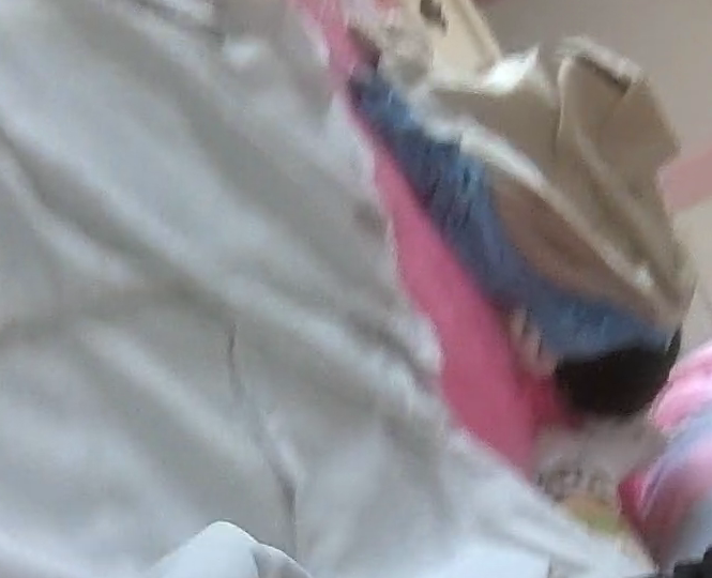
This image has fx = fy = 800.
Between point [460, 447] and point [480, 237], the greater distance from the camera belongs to point [480, 237].
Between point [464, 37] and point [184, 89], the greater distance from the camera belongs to point [464, 37].
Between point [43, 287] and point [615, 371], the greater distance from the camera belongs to point [615, 371].
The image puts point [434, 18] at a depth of 171 centimeters.
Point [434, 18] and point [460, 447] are 144 centimeters apart.
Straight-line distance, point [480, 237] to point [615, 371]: 25 centimeters.
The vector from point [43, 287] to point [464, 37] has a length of 154 centimeters.
